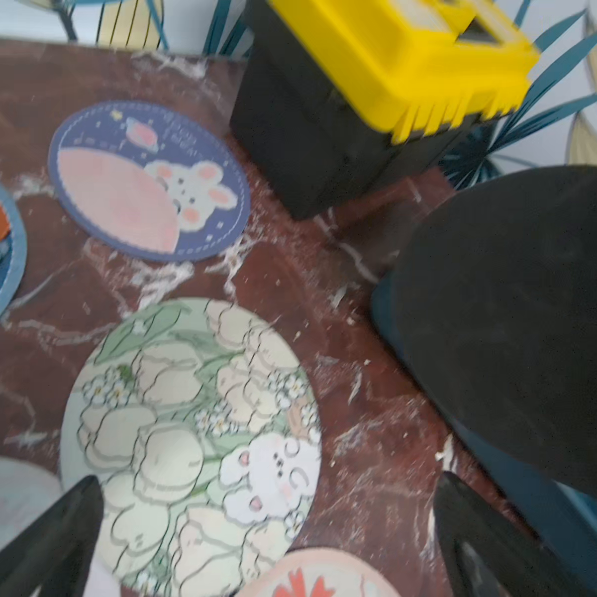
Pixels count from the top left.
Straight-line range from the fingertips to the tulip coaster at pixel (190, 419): 150 millimetres.
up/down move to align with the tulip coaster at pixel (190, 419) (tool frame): 88 millimetres down.
